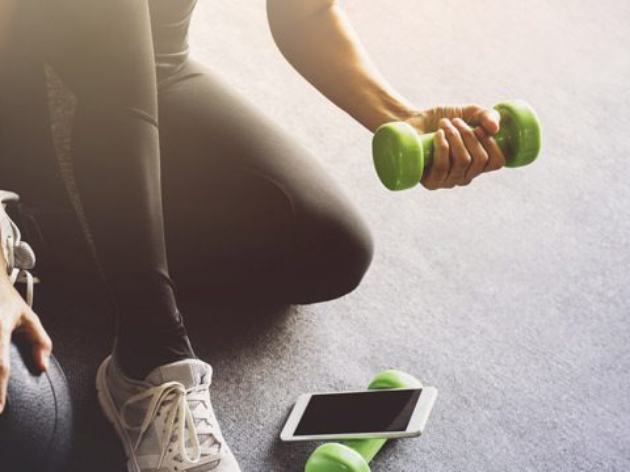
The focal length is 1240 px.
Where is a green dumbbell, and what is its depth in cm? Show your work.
Pixel: (418, 148)
Opposite edges: (374, 160), (540, 129)
Span in the image = sqrt((540 - 374)^2 + (160 - 129)^2) = 169 px
Real span: about 16.0 cm
Depth = focal length * real span / span in the image = 1240 * 16.0 / 169 = 117.4 cm
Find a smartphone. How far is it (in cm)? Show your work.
Pixel: (360, 414)
Opposite edges: (286, 421), (431, 407)
Span in the image = sqrt((431 - 286)^2 + (421 - 407)^2) = 146 px
Real span: about 16.0 cm
Depth = focal length * real span / span in the image = 1240 * 16.0 / 146 = 135.9 cm
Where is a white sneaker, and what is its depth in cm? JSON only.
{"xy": [179, 452], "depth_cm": 128.3}
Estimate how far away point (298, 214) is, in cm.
136.3
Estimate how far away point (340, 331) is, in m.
1.502
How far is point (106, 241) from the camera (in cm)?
120.2
